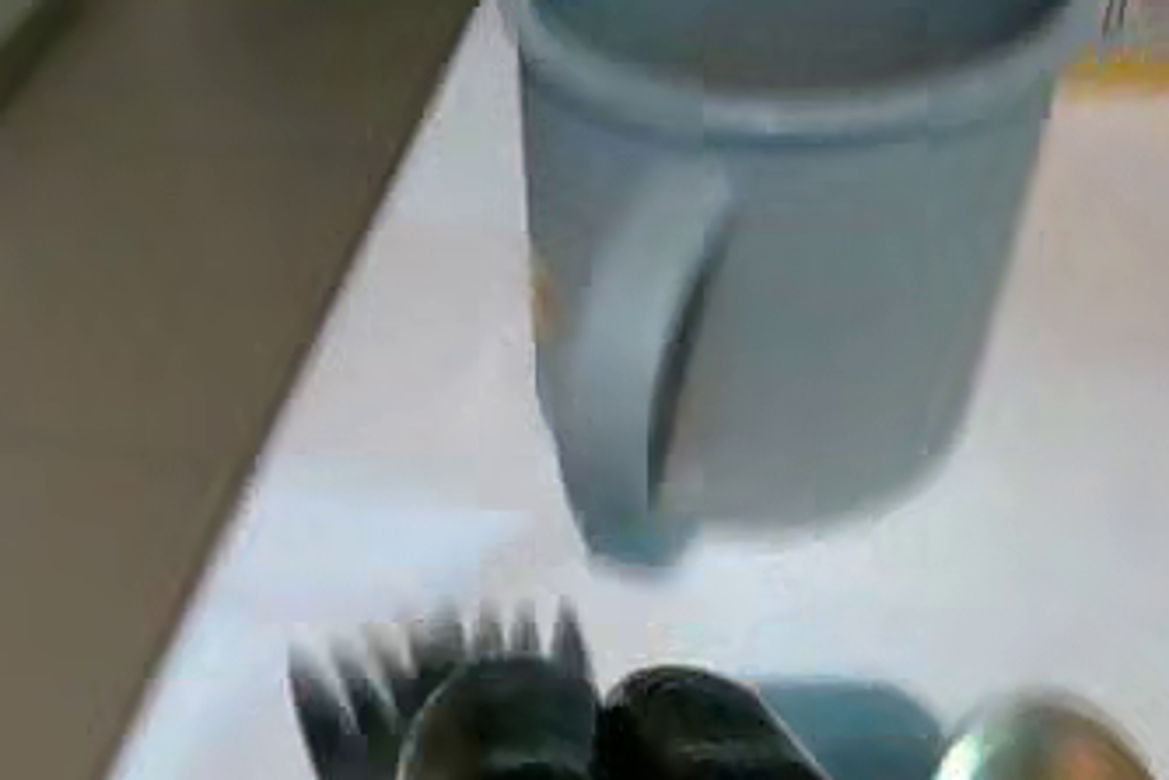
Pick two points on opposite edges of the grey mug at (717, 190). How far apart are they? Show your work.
True size ≈ 6.8 cm
Edge pixels: (527, 208), (1033, 162)
Apparent size = sqrt((1033 - 527)^2 + (208 - 162)^2) = 508 px
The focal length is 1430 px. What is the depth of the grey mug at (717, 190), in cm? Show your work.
Distance = focal length * true size / apparent size = 1430 * 6.8 / 508 = 19.1 cm
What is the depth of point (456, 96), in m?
0.339
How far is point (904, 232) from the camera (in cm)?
18.0
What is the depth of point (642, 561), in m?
0.233
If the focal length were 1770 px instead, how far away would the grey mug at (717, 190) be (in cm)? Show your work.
Distance = focal length * true size / apparent size = 1770 * 6.8 / 508 = 23.7 cm
